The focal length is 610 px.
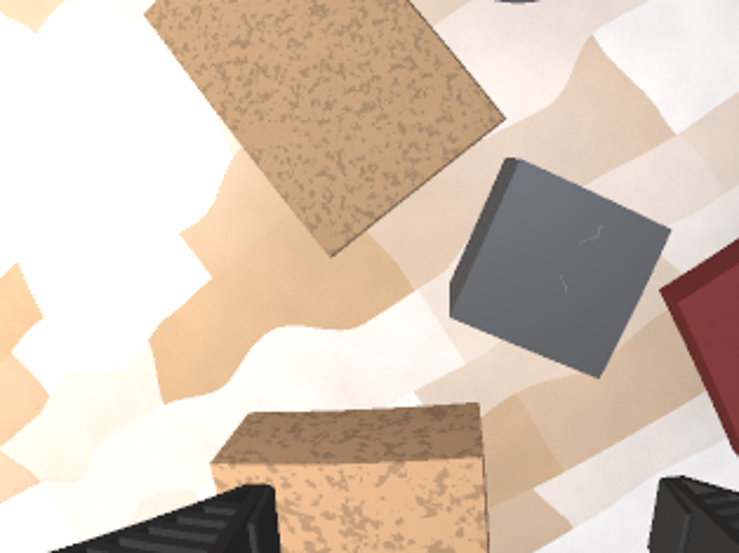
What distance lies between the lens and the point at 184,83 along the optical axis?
20.3cm

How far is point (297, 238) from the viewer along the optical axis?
0.209 m

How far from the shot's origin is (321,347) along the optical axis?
216 mm

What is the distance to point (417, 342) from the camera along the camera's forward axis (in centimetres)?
21.1

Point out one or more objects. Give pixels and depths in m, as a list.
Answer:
- box (363, 521): 0.180 m
- block (554, 267): 0.154 m

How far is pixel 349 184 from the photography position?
0.582 feet

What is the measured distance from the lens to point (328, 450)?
0.188 metres

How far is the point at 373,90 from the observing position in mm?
171
